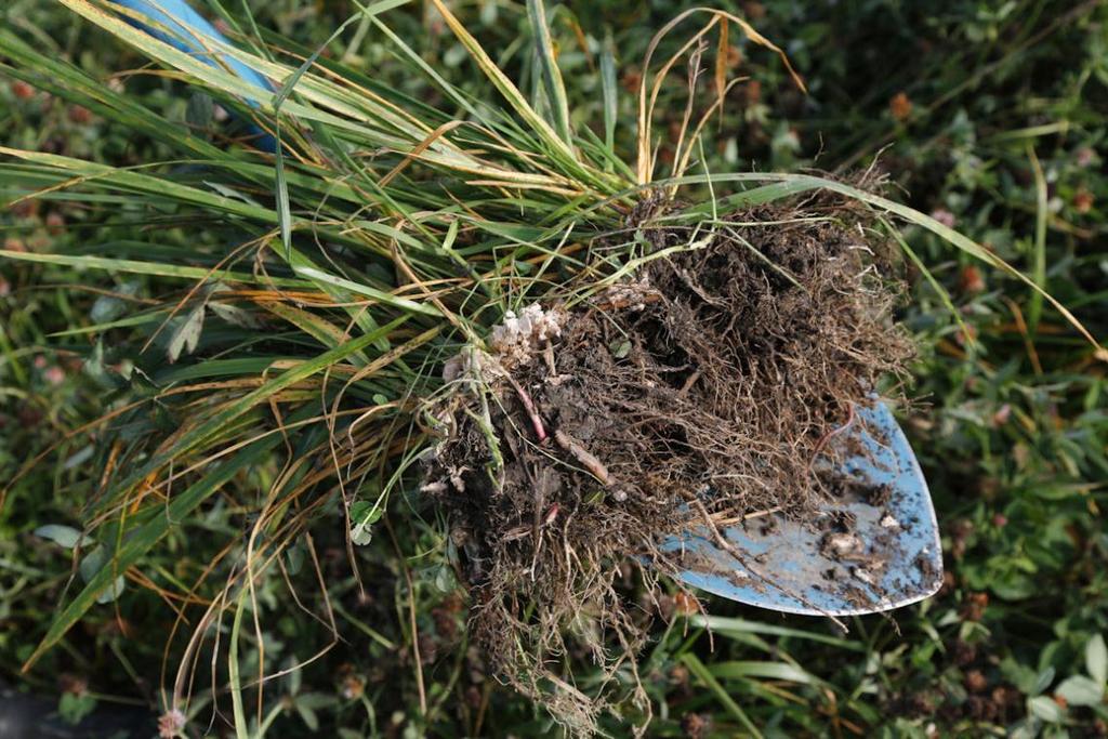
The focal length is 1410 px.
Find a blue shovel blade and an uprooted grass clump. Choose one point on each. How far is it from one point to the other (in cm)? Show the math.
Blue shovel blade: at (829, 545), depth ≈ 72.1 cm
Uprooted grass clump: at (651, 423), depth ≈ 66.2 cm
Difference across the image ≈ 11.5 cm
Depth difference = 72.1 - 66.2 = 5.9 cm
Distance = √(difference across the image² + depth difference²) = √(11.5² + 5.9²) = 12.9 cm
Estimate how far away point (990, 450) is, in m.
0.954
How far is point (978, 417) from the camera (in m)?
0.913
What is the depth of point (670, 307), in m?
0.666
